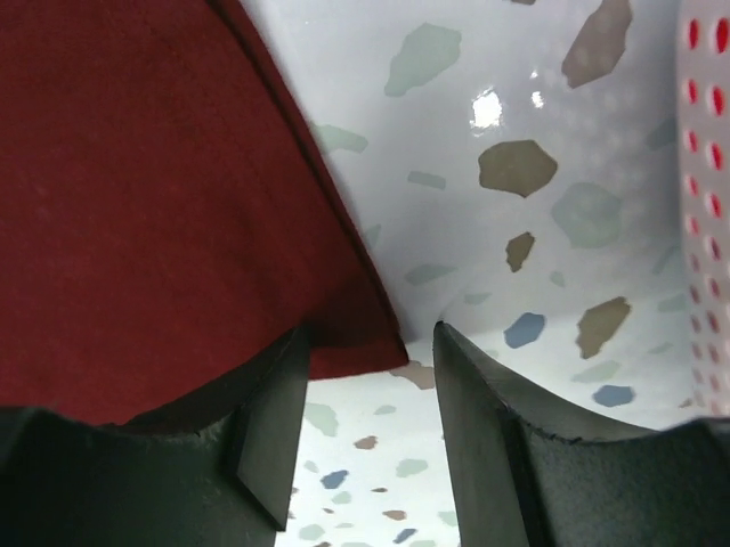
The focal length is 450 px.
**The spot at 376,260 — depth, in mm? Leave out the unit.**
138

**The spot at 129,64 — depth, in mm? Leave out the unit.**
107

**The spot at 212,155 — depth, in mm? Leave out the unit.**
119

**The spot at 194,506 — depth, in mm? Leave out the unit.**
61

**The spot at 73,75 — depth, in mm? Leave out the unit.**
108

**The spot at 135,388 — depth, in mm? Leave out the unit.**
167

